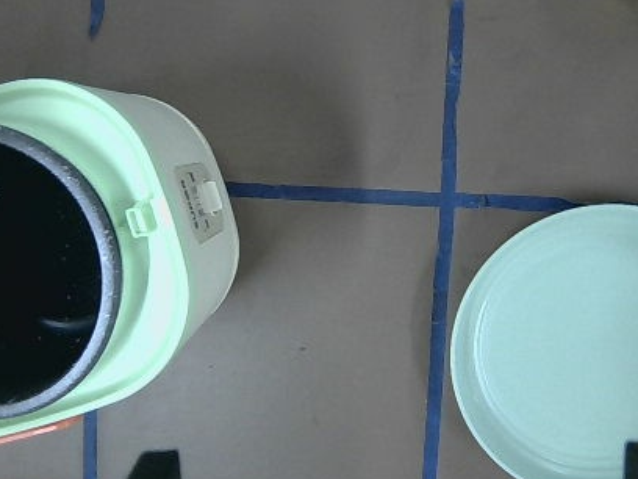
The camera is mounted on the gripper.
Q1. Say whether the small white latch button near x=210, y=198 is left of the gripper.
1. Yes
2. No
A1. 1. Yes

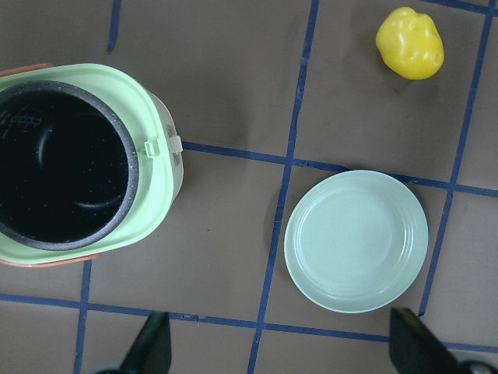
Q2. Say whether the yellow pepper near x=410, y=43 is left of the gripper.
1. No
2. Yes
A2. 1. No

